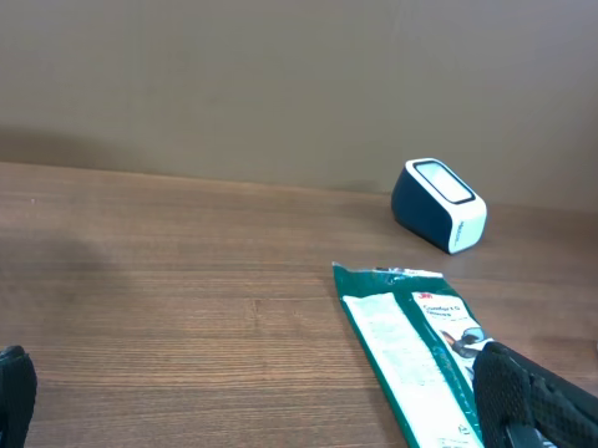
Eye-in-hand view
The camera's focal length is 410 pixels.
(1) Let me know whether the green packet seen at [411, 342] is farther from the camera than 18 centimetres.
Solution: Yes
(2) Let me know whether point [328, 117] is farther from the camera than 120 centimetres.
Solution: No
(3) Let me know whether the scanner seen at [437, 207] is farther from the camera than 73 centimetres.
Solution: No
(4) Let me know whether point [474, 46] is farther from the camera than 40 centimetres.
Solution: Yes
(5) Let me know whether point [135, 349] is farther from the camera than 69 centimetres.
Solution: No
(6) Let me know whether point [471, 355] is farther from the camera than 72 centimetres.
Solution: No
